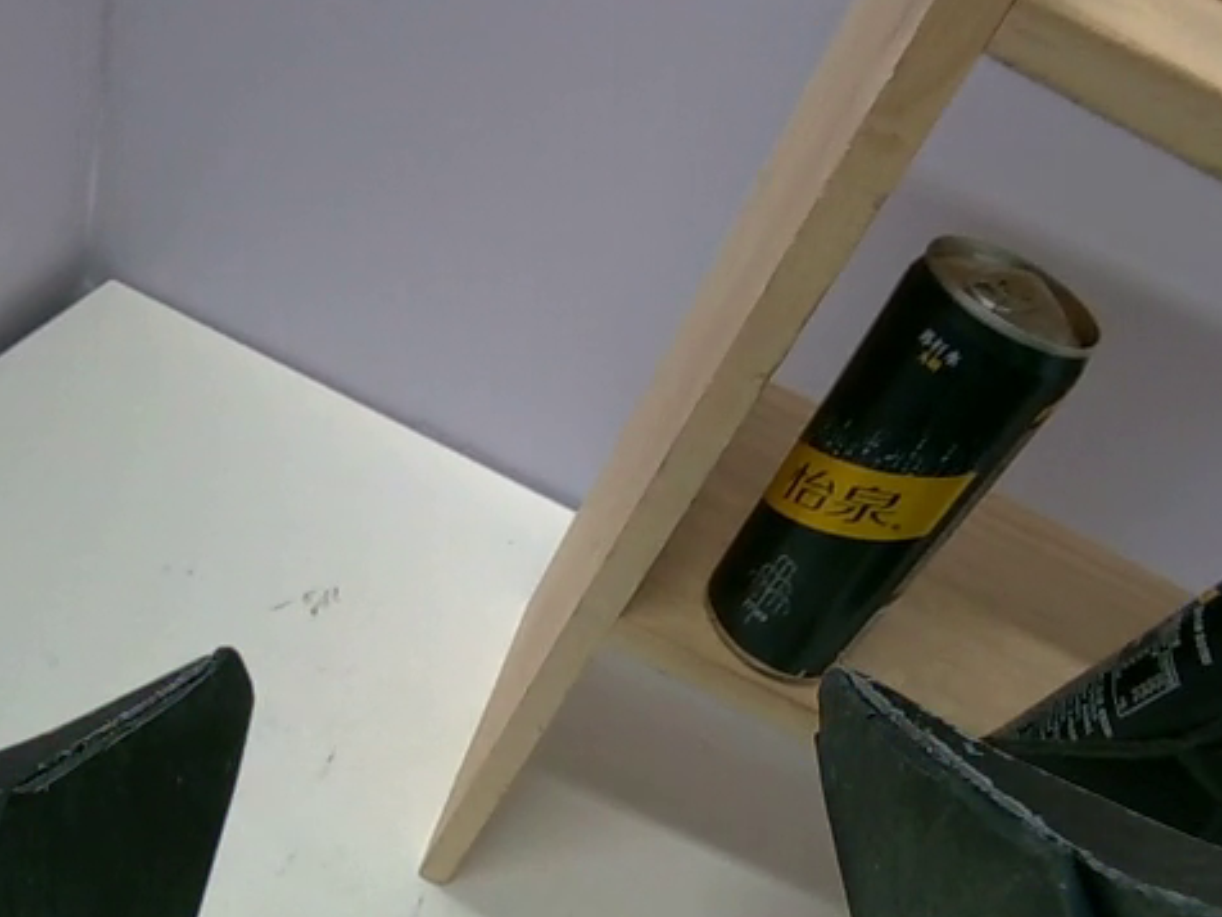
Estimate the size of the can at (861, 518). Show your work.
Actual span ≈ 14.9 cm
Endpoints: (762, 668), (1031, 264)
Apparent span = √((1031 − 762)² + (668 − 264)²) = 485 px
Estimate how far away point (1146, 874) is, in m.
0.074
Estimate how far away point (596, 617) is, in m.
0.343
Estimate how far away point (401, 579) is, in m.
0.603
